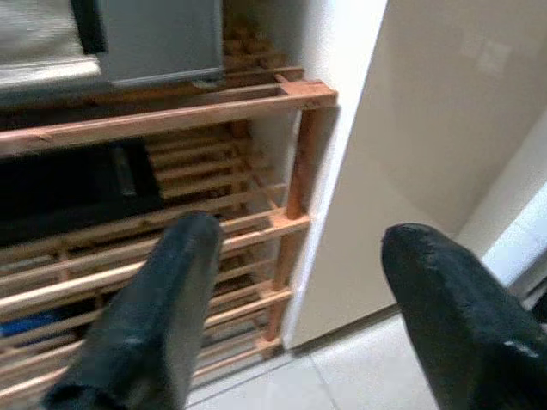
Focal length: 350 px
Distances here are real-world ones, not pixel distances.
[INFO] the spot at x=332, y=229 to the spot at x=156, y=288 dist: 422 millimetres
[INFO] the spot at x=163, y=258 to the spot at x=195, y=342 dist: 21 millimetres
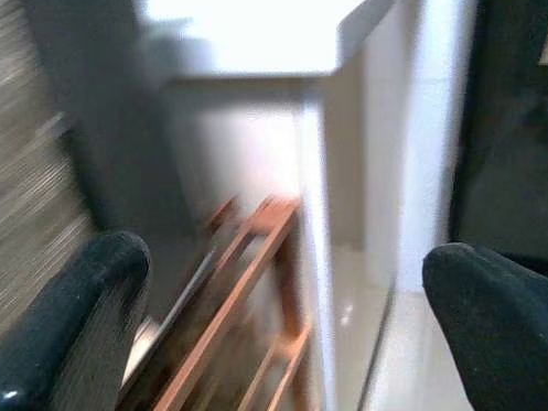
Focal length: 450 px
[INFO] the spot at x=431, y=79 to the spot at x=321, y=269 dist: 493 millimetres
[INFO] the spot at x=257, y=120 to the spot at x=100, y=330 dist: 330 millimetres
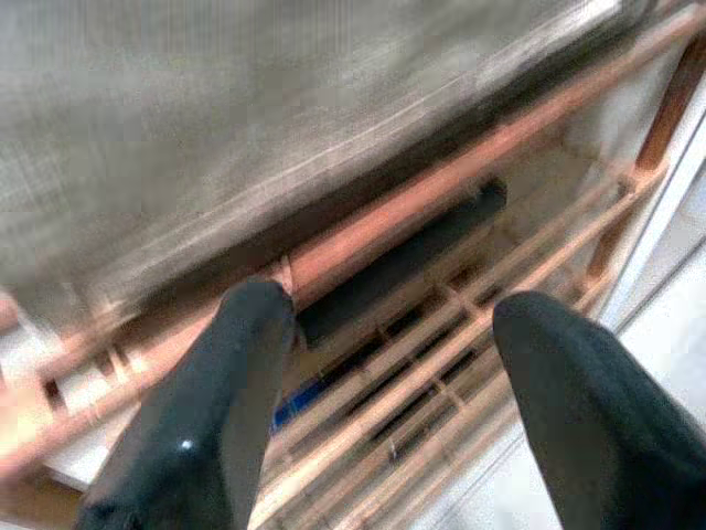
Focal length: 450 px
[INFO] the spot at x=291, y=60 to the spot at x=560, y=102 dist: 176 millimetres
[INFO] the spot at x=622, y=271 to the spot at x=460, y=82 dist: 519 millimetres
